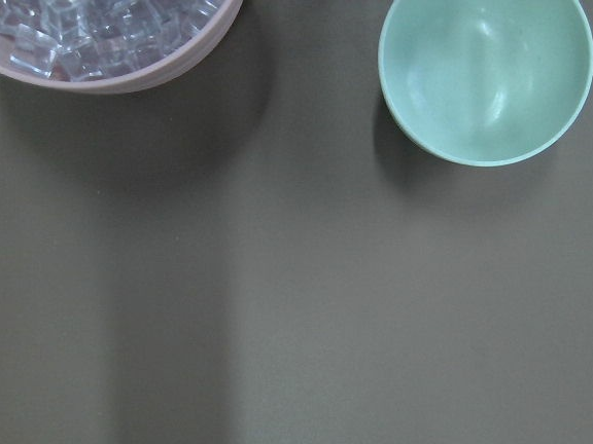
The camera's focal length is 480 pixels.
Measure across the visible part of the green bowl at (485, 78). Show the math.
Physical size ~ 13.3 cm
Edges: (381, 83), (591, 83)
Apparent size = 591 - 381 = 210 px
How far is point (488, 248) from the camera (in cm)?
36.0
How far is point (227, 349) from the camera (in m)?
0.359
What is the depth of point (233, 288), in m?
0.358
